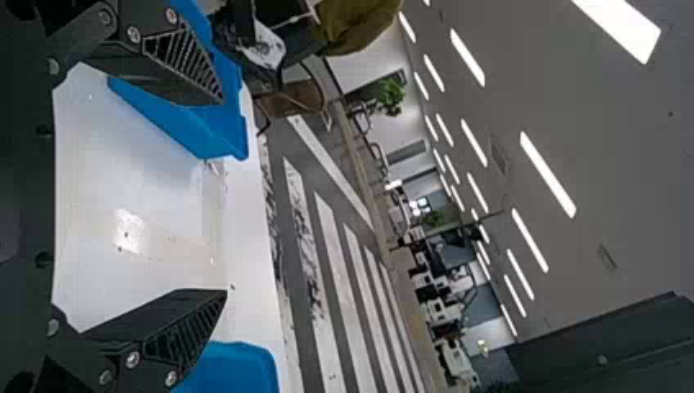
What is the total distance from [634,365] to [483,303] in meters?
9.985

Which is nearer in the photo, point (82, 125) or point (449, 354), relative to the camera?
point (82, 125)

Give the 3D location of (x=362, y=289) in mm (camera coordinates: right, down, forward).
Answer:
(122, 1149, 4335)

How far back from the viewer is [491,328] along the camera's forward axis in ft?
34.545

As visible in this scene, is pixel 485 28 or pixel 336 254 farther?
pixel 485 28

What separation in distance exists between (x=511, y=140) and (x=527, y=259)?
2899 mm

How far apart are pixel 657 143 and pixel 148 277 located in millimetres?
3187

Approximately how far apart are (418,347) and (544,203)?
3.568m

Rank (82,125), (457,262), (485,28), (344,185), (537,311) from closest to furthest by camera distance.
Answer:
(82,125) → (485,28) → (344,185) → (537,311) → (457,262)

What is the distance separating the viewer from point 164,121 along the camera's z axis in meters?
0.511

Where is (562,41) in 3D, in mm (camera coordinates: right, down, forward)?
(1881, -1375, 3161)

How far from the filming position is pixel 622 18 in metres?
2.233

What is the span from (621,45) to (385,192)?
606.6cm

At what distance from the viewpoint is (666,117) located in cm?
231.7

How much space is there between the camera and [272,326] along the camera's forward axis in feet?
2.007

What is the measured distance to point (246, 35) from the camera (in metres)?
0.518

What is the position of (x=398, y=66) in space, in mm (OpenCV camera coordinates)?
(1010, -2823, 7790)

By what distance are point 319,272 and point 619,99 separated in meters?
2.786

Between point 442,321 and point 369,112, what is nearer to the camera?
point 369,112

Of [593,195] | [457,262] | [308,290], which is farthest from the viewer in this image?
[457,262]

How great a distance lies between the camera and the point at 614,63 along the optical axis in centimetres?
260.8

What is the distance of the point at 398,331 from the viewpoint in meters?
5.511

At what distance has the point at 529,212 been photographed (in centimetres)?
582.1
